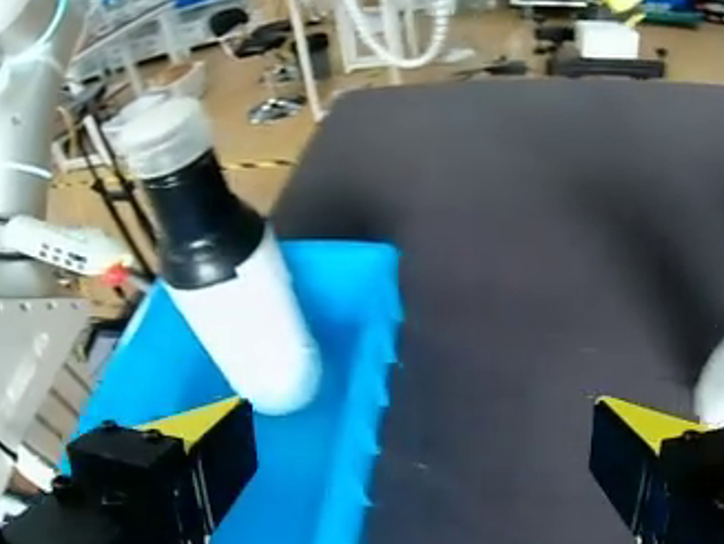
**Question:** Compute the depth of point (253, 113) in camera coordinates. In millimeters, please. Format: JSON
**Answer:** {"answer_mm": 2510}

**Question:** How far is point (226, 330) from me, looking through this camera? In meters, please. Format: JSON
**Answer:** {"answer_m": 0.227}

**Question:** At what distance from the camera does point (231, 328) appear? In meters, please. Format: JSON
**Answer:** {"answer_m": 0.227}

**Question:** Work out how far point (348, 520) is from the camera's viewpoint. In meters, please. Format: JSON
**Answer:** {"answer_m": 0.207}

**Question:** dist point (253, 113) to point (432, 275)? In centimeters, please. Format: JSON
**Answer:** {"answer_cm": 241.8}

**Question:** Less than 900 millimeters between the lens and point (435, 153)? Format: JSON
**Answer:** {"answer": true}

